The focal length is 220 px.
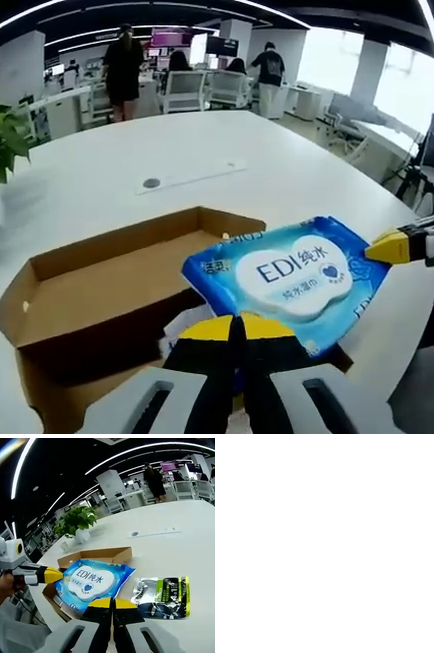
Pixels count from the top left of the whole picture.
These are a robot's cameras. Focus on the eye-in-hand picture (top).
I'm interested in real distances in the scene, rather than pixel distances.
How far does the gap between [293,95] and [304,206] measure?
481.9 cm

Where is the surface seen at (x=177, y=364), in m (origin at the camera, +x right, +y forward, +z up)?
(-0.015, 0.062, -0.051)

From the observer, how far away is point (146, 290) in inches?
7.79

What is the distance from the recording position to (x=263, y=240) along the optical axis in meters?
0.180

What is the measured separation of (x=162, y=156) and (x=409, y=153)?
199.0 cm

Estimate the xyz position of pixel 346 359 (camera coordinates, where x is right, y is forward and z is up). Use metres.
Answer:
(0.111, 0.134, -0.128)

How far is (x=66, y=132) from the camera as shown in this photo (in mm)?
2203

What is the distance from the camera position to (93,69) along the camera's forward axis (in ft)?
13.245

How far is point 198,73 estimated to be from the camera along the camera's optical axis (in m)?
2.121

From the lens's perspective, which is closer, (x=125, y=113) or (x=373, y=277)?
(x=373, y=277)

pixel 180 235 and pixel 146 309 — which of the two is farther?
pixel 180 235

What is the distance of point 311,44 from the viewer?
147.20 inches

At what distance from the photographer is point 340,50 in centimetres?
323.0

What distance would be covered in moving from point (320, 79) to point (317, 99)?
75.0 centimetres

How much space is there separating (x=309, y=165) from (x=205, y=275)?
23.37 inches

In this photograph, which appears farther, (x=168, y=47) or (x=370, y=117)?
(x=370, y=117)

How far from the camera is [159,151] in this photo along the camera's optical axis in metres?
0.606
